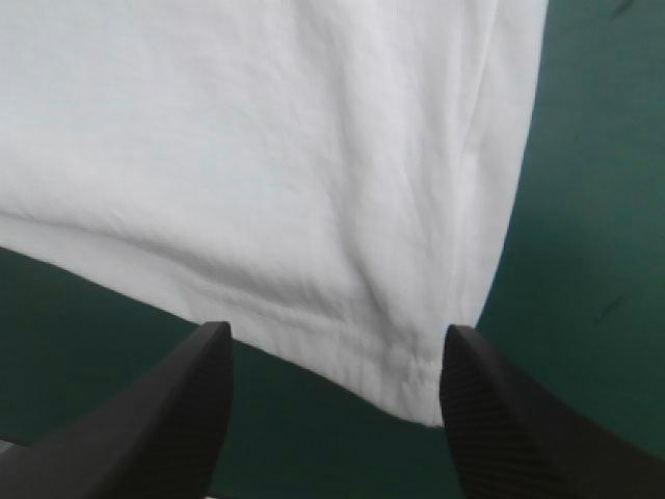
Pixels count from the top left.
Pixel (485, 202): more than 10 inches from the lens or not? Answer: no
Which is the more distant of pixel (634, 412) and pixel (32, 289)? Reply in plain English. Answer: pixel (32, 289)
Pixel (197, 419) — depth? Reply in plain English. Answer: It's roughly 4 inches from the lens.
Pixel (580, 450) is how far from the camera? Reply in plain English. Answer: Around 3 inches.
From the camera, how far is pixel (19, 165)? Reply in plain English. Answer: Depth: 7 inches.
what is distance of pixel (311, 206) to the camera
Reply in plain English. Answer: I'd say 6 inches.
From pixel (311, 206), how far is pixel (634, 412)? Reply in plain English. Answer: The distance is about 5 inches.
